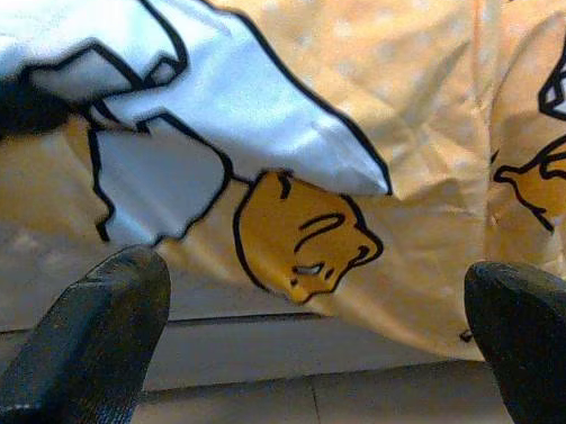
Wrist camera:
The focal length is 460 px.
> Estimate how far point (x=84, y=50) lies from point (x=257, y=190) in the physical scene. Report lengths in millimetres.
Roughly 150 mm
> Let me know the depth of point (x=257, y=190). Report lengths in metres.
Roughly 0.353 m
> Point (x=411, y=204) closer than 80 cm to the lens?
Yes
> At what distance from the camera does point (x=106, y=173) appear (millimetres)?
Roughly 325 mm
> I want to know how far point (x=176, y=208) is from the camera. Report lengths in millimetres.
Roughly 349 mm
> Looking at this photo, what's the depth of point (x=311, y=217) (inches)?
Roughly 15.0 in
